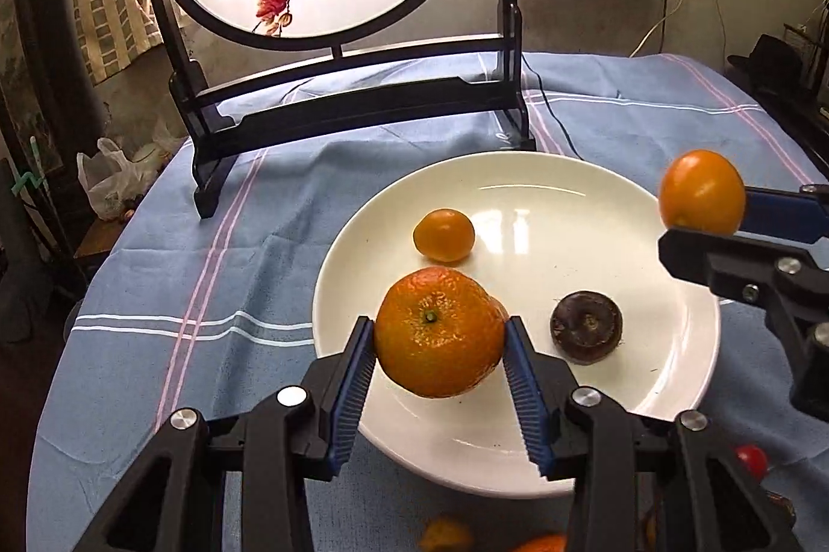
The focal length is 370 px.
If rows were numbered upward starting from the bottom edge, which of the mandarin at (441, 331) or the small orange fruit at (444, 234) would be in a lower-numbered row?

the mandarin

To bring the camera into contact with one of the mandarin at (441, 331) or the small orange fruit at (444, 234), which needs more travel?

the small orange fruit

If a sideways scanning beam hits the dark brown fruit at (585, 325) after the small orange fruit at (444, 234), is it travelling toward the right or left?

right

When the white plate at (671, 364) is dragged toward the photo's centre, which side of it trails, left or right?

right

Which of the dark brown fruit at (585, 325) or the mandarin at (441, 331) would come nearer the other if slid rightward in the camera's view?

the mandarin

